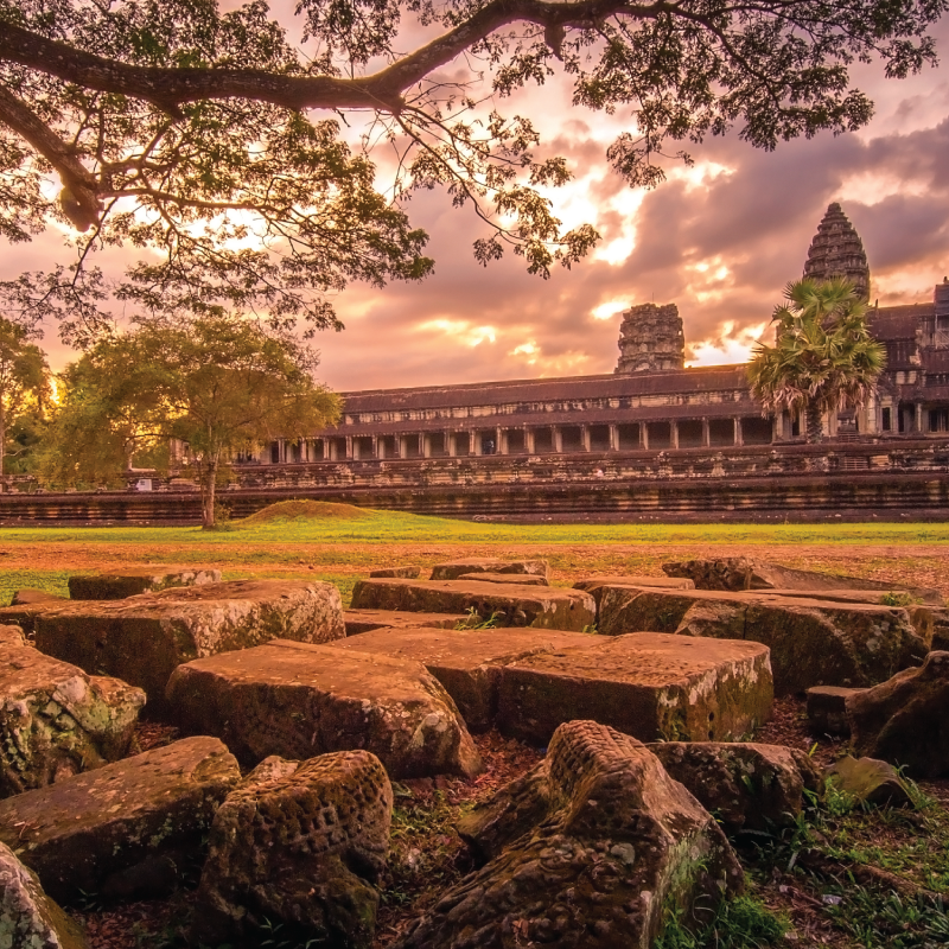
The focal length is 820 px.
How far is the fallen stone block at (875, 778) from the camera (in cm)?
217.0
